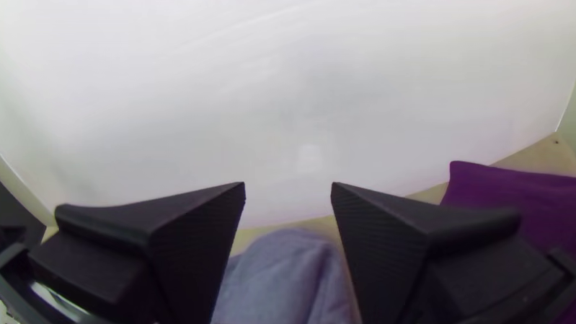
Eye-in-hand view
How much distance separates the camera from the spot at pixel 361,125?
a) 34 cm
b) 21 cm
a)
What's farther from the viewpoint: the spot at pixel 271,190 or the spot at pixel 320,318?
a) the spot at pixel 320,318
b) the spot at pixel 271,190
b)
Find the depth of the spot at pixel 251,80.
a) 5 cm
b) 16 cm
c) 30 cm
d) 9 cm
c)
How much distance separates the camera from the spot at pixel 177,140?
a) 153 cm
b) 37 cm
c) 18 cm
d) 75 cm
b)
